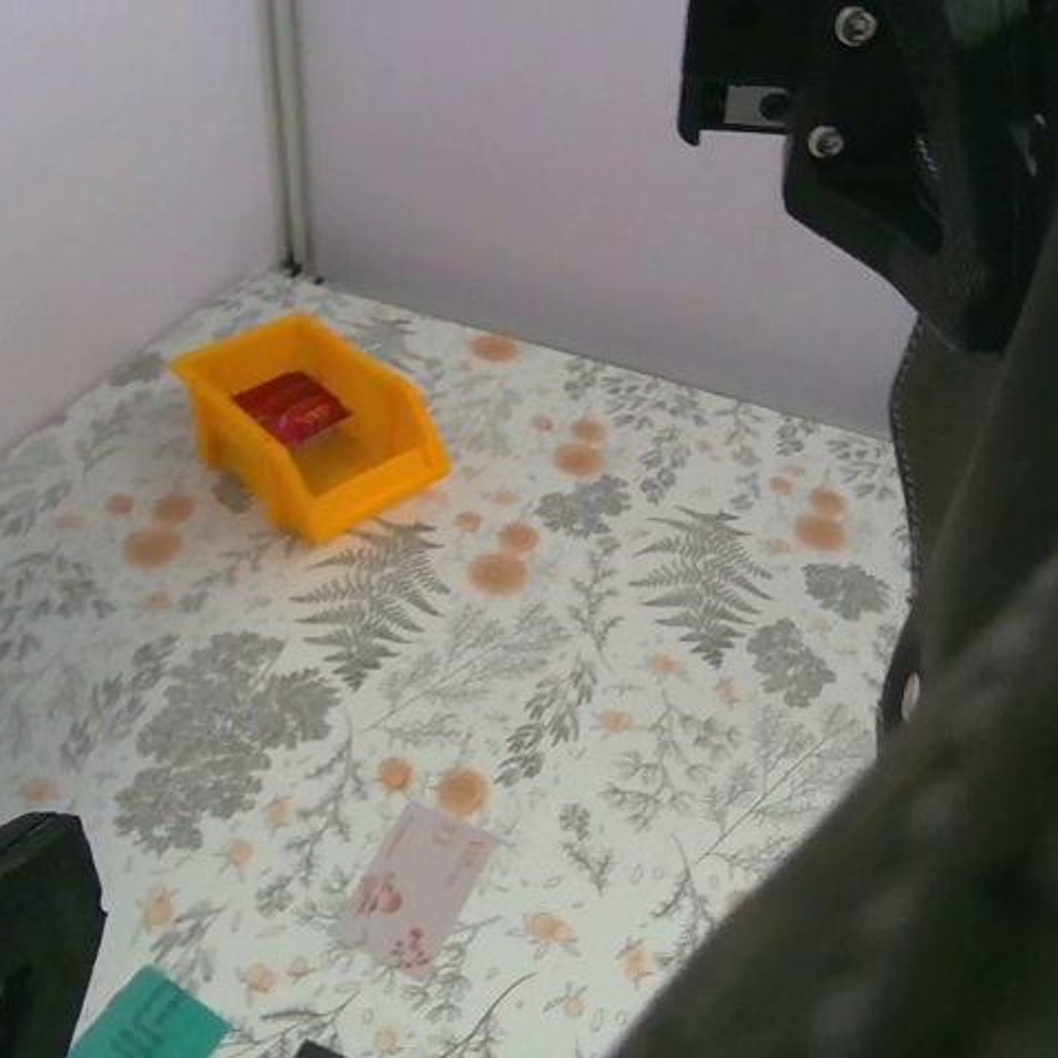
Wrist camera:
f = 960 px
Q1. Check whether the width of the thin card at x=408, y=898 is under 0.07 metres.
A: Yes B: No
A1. A: Yes

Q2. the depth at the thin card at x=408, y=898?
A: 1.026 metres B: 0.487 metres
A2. B: 0.487 metres

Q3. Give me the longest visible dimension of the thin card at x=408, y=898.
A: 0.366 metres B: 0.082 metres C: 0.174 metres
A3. B: 0.082 metres

